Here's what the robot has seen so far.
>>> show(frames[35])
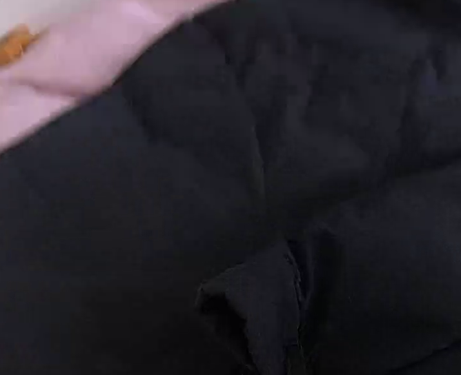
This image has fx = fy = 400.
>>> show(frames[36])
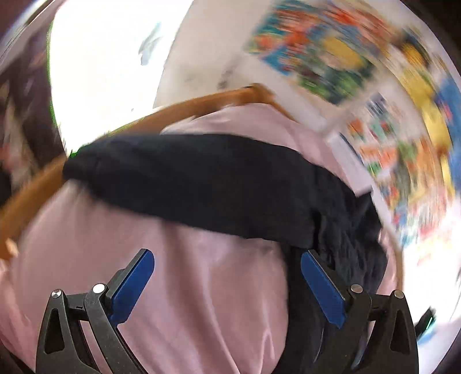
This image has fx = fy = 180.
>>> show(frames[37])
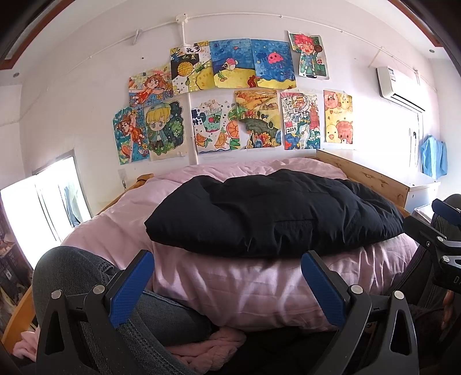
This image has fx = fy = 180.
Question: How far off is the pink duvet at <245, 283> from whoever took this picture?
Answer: 9.9 inches

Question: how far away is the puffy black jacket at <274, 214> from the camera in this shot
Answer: 9.9 inches

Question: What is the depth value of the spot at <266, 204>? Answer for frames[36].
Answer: 11.4 inches

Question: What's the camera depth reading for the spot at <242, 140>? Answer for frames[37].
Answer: 39.9 inches

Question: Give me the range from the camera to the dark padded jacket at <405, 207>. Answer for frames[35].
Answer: 4.9 inches

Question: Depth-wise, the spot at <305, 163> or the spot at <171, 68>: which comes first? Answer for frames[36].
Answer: the spot at <305, 163>

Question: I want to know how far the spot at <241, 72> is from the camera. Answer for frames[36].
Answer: 26.1 inches

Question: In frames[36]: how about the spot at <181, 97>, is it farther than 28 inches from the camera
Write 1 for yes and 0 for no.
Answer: 1

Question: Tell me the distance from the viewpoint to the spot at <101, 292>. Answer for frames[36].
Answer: 2.1 inches

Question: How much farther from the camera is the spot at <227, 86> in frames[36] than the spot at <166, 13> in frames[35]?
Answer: 18.5 inches

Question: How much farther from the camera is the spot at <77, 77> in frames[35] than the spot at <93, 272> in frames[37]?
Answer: 5.1 inches

